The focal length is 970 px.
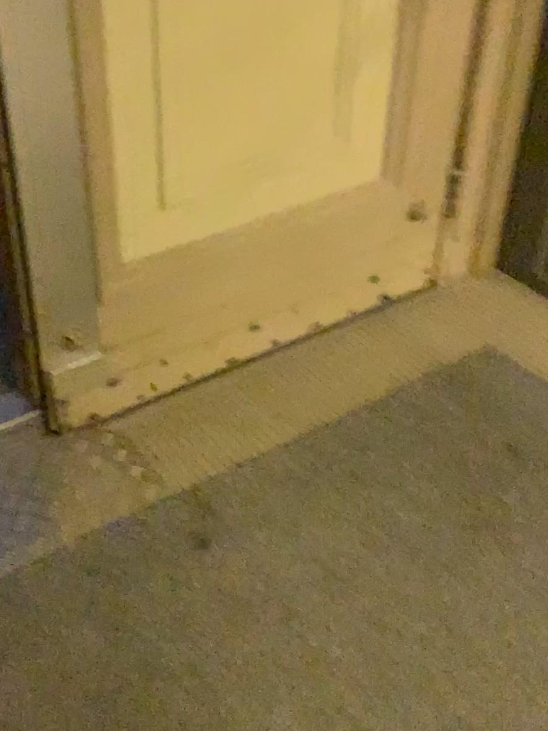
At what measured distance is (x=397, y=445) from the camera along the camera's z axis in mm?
2114

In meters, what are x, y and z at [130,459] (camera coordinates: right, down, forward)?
(-0.30, 0.20, 2.04)

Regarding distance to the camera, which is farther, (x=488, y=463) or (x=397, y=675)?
(x=488, y=463)

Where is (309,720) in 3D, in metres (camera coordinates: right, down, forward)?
(0.05, 0.56, 1.61)

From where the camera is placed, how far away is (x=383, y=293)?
99.2 inches

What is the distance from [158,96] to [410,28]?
0.64 meters

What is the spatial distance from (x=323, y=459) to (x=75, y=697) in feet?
2.34

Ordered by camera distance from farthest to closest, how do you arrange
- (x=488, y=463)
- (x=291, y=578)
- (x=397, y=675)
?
(x=488, y=463) → (x=291, y=578) → (x=397, y=675)

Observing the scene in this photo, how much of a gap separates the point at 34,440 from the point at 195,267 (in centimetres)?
50

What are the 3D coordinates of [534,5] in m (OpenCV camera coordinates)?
(0.60, -0.83, 2.20)

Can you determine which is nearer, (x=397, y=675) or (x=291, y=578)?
(x=397, y=675)

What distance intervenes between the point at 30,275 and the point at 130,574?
23.4 inches

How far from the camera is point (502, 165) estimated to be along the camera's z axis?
2.50m

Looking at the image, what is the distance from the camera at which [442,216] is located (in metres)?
2.51

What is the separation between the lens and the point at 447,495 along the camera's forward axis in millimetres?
2004

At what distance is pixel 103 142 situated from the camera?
1.77 meters

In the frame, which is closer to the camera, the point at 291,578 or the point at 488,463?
the point at 291,578

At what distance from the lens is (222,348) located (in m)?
2.26

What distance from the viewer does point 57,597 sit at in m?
1.76

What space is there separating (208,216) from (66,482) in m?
0.62

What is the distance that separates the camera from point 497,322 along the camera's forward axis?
2.49 meters

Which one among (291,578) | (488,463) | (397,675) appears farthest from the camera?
(488,463)

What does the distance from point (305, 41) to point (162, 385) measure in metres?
0.81
